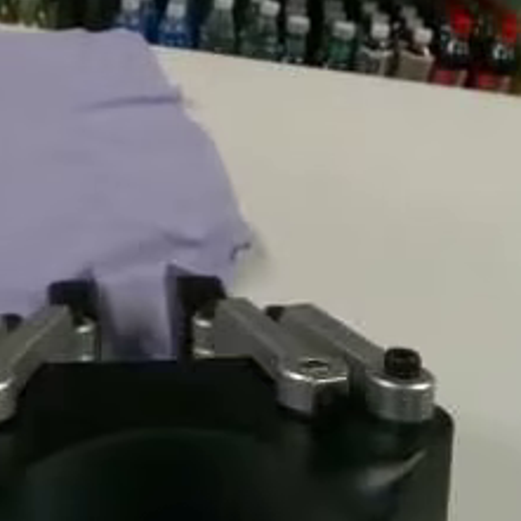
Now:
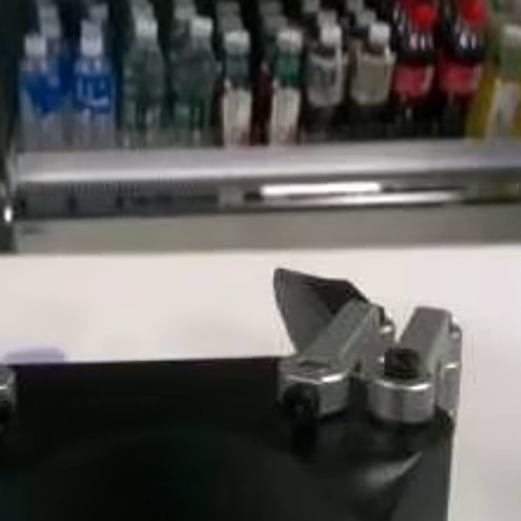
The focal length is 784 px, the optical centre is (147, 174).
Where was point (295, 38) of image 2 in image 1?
[349, 29]
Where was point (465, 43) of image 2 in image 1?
[497, 55]
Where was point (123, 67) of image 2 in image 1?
[200, 31]
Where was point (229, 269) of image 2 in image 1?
[235, 64]
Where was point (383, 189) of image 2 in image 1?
hidden
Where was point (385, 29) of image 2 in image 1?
[428, 33]
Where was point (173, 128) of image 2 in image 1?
hidden
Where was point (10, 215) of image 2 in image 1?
hidden
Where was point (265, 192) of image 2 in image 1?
hidden
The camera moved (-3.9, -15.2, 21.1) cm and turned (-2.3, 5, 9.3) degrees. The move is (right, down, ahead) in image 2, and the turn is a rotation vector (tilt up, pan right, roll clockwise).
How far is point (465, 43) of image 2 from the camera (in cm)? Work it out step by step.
In image 1: (497, 55)
Lens distortion: small
Without the rotation = (497, 55) rotated by (2.3, -5, -9.3) degrees = (395, -21)
Shift in x = 395 - 465 = -70 px
Pixels from centre = 395 - 147 = 248 px
Depth = (focal length · move right - pixels from centre · move ahead) / shift = (784 · (-3.9) - 248 · 21.1) / (-70) = (-3057.6 - 5232.8) / (-70) = -8290.4 / (-70) = 118.4 cm
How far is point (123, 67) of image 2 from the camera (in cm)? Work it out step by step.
In image 1: (200, 31)
Lens distortion: small
Without the rotation = (200, 31) rotated by (2.3, -5, -9.3) degrees = (105, -3)
Shift in y = -3 - 67 = -70 px
Pixels from centre = -3 - 174 = -177 px
Depth = (focal length · move down - pixels from centre · move ahead) / shift = (784 · (-15.2) - (-177) · 21.1) / (-70) = (-11916.8 - (-3734.7)) / (-70) = -8182.1 / (-70) = 116.9 cm
